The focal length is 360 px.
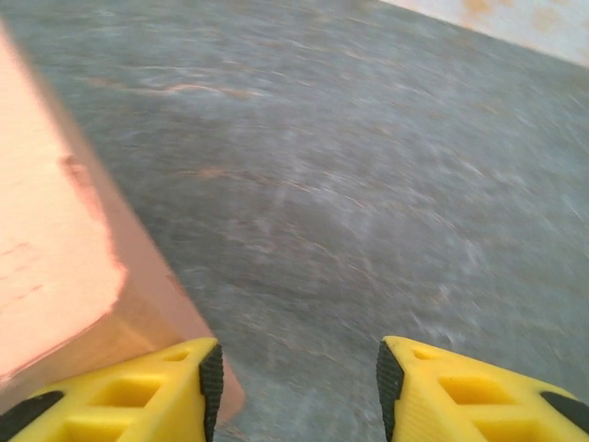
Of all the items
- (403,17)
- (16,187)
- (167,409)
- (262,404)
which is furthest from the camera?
(403,17)

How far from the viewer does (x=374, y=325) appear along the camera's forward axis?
0.749 ft

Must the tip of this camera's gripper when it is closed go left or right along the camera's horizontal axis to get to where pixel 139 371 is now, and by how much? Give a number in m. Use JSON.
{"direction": "left", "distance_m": 0.032}

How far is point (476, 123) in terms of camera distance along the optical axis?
33.6 cm

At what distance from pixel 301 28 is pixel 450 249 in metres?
0.304

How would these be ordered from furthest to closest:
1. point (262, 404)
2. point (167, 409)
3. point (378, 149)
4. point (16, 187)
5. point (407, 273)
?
1. point (378, 149)
2. point (407, 273)
3. point (262, 404)
4. point (16, 187)
5. point (167, 409)

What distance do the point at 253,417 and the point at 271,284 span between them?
7.9 centimetres

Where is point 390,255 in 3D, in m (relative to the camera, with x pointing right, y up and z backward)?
(0.066, -0.027, -0.256)

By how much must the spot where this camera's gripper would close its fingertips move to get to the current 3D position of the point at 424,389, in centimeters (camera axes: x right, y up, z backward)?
(2.2, 0.5, 3.0)

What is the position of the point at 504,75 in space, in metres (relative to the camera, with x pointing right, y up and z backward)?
(0.220, 0.151, -0.379)

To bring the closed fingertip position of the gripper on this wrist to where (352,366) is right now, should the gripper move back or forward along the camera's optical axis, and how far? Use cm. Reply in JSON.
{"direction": "forward", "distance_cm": 12.1}

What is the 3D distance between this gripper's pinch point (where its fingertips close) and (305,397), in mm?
129

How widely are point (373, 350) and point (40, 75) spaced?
391 millimetres

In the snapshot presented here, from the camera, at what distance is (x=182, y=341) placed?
87 millimetres

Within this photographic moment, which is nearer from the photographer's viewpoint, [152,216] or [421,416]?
[421,416]

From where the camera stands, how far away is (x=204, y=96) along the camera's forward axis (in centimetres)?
34.0

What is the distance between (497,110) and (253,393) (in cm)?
33.4

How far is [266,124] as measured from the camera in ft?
1.059

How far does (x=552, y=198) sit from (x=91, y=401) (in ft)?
1.110

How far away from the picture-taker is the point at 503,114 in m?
0.345

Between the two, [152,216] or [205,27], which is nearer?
[152,216]

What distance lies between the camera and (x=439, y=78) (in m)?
0.371

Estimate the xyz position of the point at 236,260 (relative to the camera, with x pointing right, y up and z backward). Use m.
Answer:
(-0.042, -0.029, -0.249)

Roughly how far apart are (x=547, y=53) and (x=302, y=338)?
16.77 inches

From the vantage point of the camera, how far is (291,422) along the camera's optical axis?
0.197 metres

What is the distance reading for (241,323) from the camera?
22.5 centimetres

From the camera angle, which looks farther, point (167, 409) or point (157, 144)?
point (157, 144)
